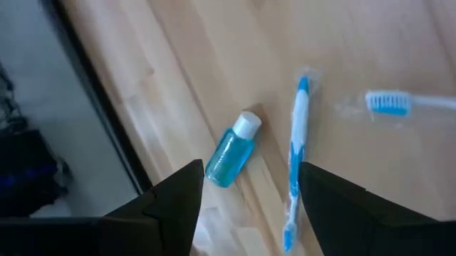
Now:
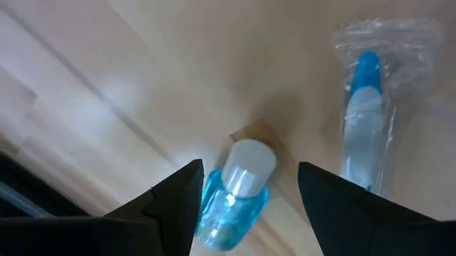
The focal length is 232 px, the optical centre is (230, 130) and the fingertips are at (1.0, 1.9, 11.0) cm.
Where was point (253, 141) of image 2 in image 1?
[251, 112]
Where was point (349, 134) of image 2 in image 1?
[294, 117]
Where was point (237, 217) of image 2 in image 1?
[233, 155]
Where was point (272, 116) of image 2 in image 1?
[264, 102]
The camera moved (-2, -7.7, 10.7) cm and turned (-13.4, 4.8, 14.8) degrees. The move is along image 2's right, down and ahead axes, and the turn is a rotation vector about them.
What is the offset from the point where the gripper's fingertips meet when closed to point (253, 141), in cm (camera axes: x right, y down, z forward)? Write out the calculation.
Same point in image 1: (251, 112)
Lens distortion: small
Corrected for the turn = (251, 112) rotated by (13.4, -4.8, -14.8) degrees = (219, 54)
Disparity in y = 54 − 141 = -87 px
Pixels from centre = 54 − 130 = -76 px
Depth = (focal length × move down − pixels from centre × move ahead) / disparity = (232 × (-7.7) − (-76) × 10.7) / (-87) = (-1786.4 − (-813.2)) / (-87) = -973.2 / (-87) = 11.2 cm
Right of the camera = (x − centre x) × depth / focal length = (253 − 230) × 11.2 / 232 = 1.1 cm
Down from the camera = (y − centre y) × depth / focal length = (141 − 130) × 11.2 / 232 = 0.5 cm
Offset = (right, down, depth) − fingertips = (1.1, 0.5, 11.2) − (1.0, 1.9, 11.0) = (0.1, -1.4, 0.2) cm
Between the fingers? maybe
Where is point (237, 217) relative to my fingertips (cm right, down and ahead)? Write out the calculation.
Same point in image 1: (233, 155)
Lens distortion: small
Corrected for the turn = (233, 155) rotated by (13.4, -4.8, -14.8) degrees = (213, 102)
Disparity in y = 102 − 217 = -115 px
Pixels from centre = 102 − 130 = -28 px
Depth = (focal length × move down − pixels from centre × move ahead) / disparity = (232 × (-7.7) − (-28) × 10.7) / (-115) = (-1786.4 − (-299.6)) / (-115) = -1486.8 / (-115) = 12.9 cm
Right of the camera = (x − centre x) × depth / focal length = (237 − 230) × 12.9 / 232 = 0.4 cm
Down from the camera = (y − centre y) × depth / focal length = (217 − 130) × 12.9 / 232 = 4.8 cm
Offset = (right, down, depth) − fingertips = (0.4, 4.8, 12.9) − (1.0, 1.9, 11.0) = (-0.6, 2.9, 1.9) cm
Between the fingers? no
